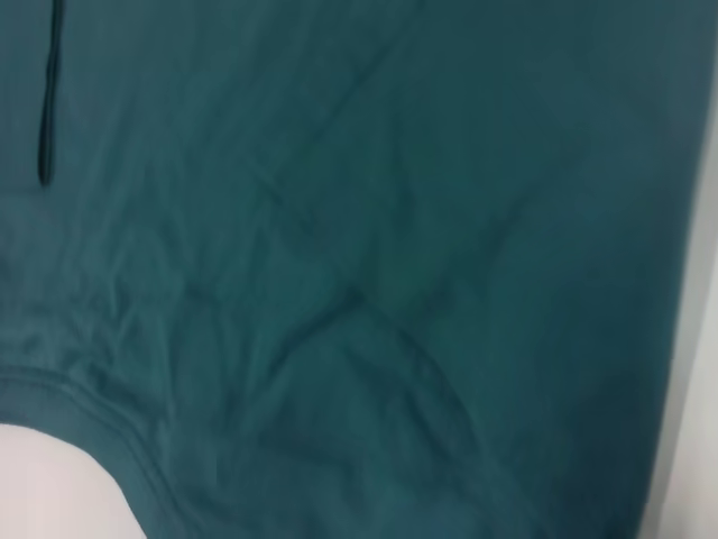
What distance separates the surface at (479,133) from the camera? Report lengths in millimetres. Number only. 223
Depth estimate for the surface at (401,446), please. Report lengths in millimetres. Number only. 229
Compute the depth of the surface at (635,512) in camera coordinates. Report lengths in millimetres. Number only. 193
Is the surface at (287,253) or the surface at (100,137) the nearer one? surface at (287,253)
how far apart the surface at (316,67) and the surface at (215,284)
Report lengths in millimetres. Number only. 94
